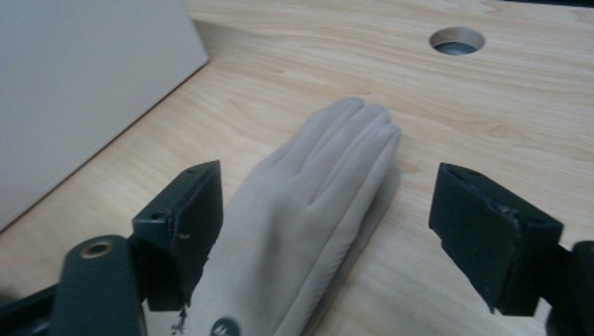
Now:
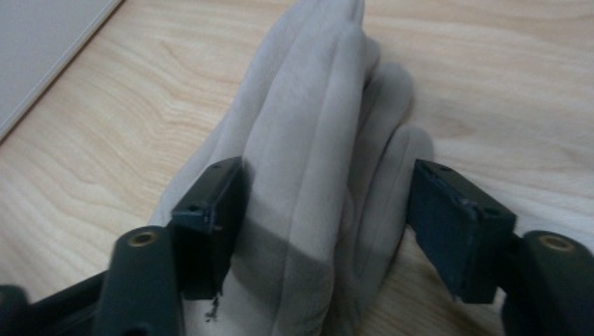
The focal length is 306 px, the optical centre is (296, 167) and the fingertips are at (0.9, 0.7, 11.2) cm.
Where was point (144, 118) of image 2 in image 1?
[219, 144]
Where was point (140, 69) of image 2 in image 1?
[214, 114]
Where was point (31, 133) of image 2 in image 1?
[127, 146]
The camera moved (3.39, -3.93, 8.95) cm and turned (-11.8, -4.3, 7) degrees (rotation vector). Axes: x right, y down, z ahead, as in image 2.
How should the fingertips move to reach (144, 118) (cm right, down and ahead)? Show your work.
Match in image 1: (219, 144)
Lens distortion: small
Corrected for the turn = (219, 144) rotated by (11.8, 4.3, -7) degrees = (235, 88)
Disparity in x = 235 - 144 = 91 px
Pixels from centre = 235 - 296 = -61 px
Depth = (focal length * move right - pixels from centre * move ahead) / disparity = (306 * 3.39 - (-61) * 8.95) / 91 = (1037.34 - (-545.95)) / 91 = 1583.29 / 91 = 17.4 cm
Right of the camera = (x - centre x) * depth / focal length = (144 - 296) * 17.4 / 306 = -8.6 cm
Down from the camera = (y - centre y) * depth / focal length = (118 - 167) * 17.4 / 306 = -2.8 cm
Offset = (right, down, depth) - fingertips = (-8.6, -2.8, 17.4) - (0.9, 0.7, 11.2) = (-9.5, -3.5, 6.2) cm
Between the fingers? no
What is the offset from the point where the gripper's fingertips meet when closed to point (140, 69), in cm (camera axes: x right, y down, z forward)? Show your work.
Match in image 1: (214, 114)
Lens distortion: small
Corrected for the turn = (214, 114) rotated by (11.8, 4.3, -7) degrees = (224, 57)
Disparity in x = 224 - 140 = 84 px
Pixels from centre = 224 - 296 = -72 px
Depth = (focal length * move right - pixels from centre * move ahead) / disparity = (306 * 3.39 - (-72) * 8.95) / 84 = (1037.34 - (-644.4)) / 84 = 1681.74 / 84 = 20.0 cm
Right of the camera = (x - centre x) * depth / focal length = (140 - 296) * 20.0 / 306 = -10.2 cm
Down from the camera = (y - centre y) * depth / focal length = (69 - 167) * 20.0 / 306 = -6.4 cm
Offset = (right, down, depth) - fingertips = (-10.2, -6.4, 20.0) - (0.9, 0.7, 11.2) = (-11.1, -7.1, 8.8) cm
Between the fingers? no
